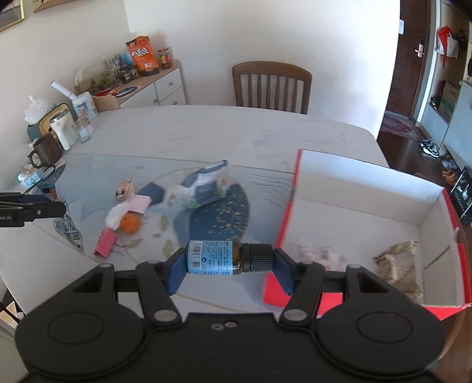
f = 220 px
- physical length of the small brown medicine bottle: 5 centimeters.
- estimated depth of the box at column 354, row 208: 36 centimeters.
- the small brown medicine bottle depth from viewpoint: 13 centimeters.
